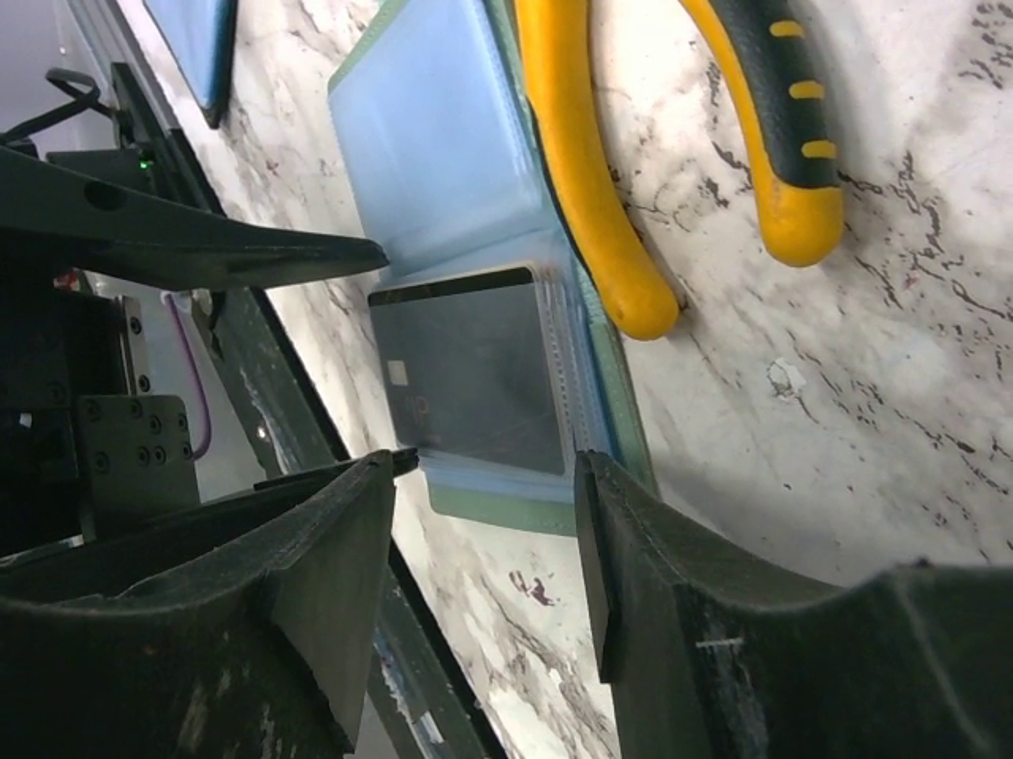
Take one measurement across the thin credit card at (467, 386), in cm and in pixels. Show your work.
Real size ~ 5.4 cm
Opposite edges: (449, 280), (481, 460)
Size in pixels = sqrt((481 - 449)**2 + (460 - 280)**2) = 183 px
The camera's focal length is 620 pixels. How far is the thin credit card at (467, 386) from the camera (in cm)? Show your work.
Distance = focal length * real size / size in pixels = 620 * 5.4 / 183 = 18.3 cm
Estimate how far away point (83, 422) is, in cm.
16.9
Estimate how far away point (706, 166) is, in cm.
12.0
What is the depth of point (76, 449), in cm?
16.9
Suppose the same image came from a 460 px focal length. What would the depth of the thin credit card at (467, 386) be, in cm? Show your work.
Distance = focal length * real size / size in pixels = 460 * 5.4 / 183 = 13.6 cm
